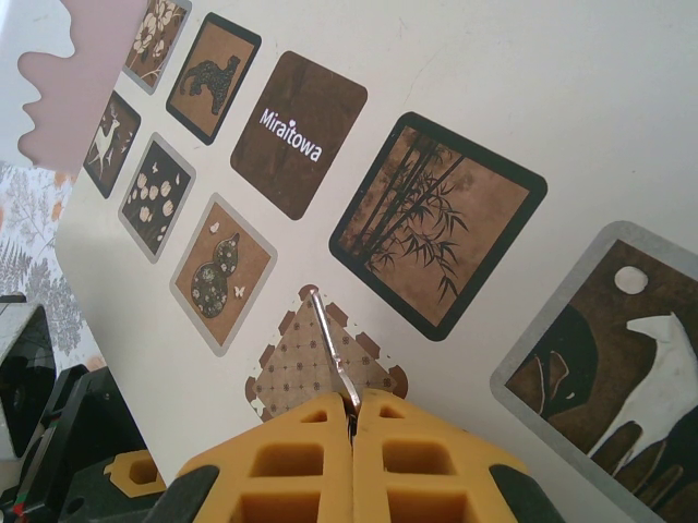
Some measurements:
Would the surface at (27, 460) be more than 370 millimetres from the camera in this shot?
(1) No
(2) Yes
(1)
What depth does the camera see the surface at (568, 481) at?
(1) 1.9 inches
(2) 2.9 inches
(2)
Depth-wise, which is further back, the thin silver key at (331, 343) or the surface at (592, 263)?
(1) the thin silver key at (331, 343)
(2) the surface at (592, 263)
(1)
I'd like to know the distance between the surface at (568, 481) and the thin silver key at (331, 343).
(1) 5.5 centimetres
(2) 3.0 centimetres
(1)
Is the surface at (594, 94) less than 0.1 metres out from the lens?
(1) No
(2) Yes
(2)
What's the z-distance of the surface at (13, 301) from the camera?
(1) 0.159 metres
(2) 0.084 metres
(1)
